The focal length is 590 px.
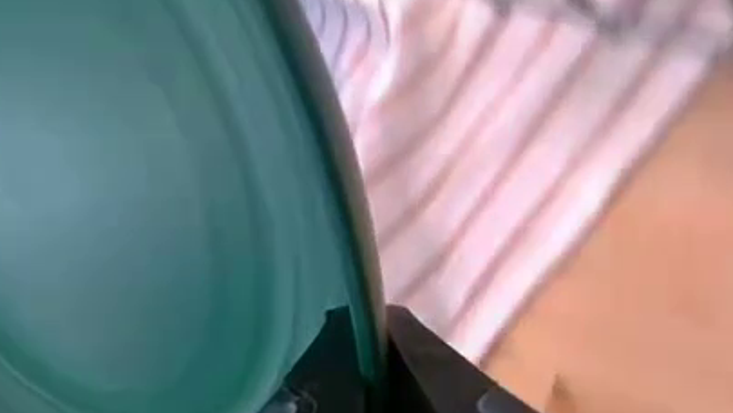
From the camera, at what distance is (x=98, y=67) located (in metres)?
0.123

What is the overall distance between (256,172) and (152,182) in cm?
2.7

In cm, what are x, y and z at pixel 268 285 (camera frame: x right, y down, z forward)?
(-2.2, 1.8, 13.0)

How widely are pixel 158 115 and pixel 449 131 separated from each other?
0.264 meters

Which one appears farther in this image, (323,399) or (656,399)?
(656,399)

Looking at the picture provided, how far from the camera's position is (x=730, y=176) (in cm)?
26.6

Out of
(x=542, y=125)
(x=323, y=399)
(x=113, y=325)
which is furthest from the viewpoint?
(x=542, y=125)

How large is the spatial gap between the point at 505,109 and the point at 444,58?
61mm

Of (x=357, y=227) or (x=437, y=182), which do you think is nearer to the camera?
(x=357, y=227)

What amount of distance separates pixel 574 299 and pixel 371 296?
9.28 inches

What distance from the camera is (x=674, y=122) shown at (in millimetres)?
285

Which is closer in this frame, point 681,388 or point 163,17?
point 163,17

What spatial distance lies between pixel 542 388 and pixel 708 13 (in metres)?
0.193

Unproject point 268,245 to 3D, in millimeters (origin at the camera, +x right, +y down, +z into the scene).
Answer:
(-22, 8, 127)

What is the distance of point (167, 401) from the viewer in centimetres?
15.0

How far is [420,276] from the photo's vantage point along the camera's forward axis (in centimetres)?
35.9

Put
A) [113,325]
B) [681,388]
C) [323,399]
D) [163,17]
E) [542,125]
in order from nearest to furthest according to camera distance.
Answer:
[323,399]
[163,17]
[113,325]
[681,388]
[542,125]

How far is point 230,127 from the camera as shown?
0.390 ft

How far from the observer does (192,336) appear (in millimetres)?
142

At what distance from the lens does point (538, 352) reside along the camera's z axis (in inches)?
11.87

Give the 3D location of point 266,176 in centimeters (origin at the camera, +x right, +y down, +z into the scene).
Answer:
(-2.1, -0.6, 12.1)

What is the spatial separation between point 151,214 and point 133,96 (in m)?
0.027

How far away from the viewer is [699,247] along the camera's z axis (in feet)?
0.875
